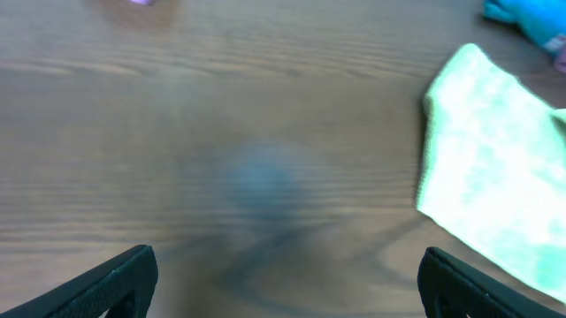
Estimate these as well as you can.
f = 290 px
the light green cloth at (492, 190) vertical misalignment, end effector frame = 8.9cm down
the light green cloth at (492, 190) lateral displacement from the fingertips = 21.8cm to the right
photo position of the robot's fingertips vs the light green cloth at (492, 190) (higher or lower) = lower
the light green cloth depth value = 29.9cm
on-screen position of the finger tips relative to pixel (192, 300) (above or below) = above
